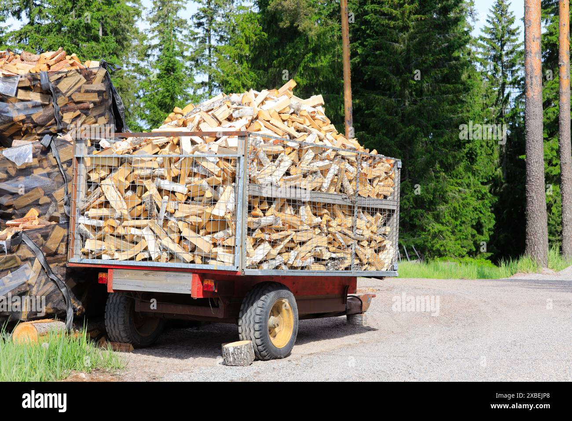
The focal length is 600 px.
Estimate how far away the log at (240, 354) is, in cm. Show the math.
Edge pixels: (221, 353), (254, 353)
Actual span ≈ 34.9 cm
Span in pixels = 254 − 221 = 33 px
Distance = focal length × actual span ÷ span in pixels = 600 × 34.9 ÷ 33 = 634.5 cm
